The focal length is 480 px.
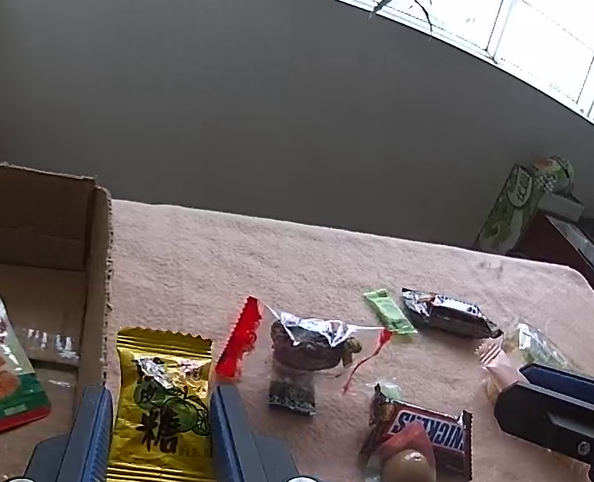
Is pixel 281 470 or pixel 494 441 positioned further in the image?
pixel 494 441

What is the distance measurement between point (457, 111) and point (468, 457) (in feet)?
2.69

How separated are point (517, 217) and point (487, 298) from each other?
0.70 meters

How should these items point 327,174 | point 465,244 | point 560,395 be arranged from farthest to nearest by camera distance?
point 465,244 > point 327,174 > point 560,395

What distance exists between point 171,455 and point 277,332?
0.441 feet

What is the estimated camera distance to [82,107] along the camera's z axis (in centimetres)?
71.2

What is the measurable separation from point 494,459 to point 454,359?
0.09 m

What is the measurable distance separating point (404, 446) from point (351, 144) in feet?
2.40

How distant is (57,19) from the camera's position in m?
0.62

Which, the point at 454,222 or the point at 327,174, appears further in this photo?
the point at 454,222

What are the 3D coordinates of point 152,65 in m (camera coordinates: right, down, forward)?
(-0.218, -0.288, 0.712)

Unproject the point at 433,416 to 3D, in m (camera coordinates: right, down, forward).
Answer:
(0.082, 0.095, 0.253)

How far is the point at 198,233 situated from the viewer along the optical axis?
358 millimetres

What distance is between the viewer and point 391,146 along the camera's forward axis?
3.070ft

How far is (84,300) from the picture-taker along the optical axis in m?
0.26

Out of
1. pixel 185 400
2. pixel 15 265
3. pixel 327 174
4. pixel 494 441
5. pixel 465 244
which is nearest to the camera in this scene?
pixel 185 400

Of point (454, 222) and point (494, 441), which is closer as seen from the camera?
point (494, 441)

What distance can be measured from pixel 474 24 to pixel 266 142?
4.393ft

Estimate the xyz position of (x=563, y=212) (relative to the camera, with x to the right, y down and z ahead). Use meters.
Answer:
(0.656, -0.078, 1.030)

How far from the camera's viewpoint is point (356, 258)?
410 mm

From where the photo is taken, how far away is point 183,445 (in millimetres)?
108

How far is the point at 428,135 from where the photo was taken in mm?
947

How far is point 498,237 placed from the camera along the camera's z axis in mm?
1100
